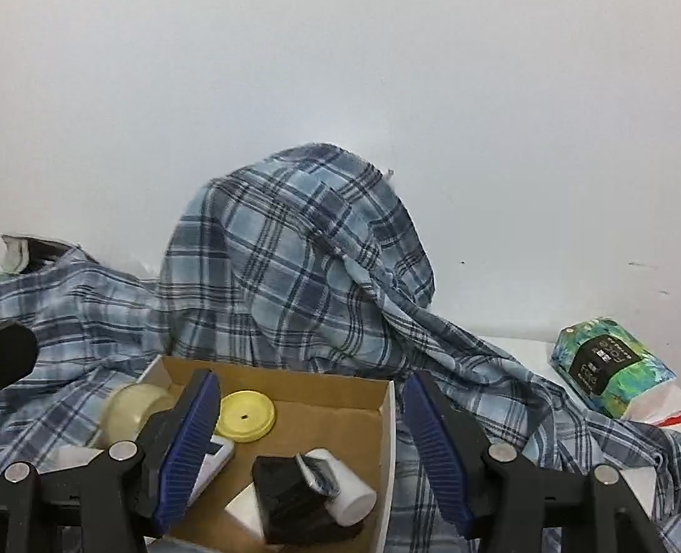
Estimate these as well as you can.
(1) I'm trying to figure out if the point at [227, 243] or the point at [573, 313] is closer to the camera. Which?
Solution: the point at [227, 243]
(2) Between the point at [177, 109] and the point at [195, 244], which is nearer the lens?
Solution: the point at [195, 244]
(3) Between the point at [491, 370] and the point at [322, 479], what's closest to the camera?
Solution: the point at [322, 479]
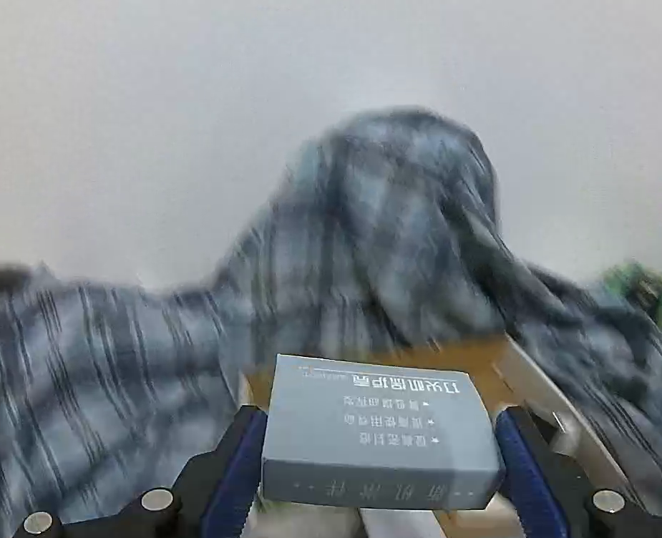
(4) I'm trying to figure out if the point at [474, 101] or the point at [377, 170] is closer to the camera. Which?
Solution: the point at [377, 170]
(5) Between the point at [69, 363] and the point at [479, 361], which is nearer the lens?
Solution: the point at [69, 363]
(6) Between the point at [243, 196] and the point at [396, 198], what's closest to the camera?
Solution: the point at [396, 198]
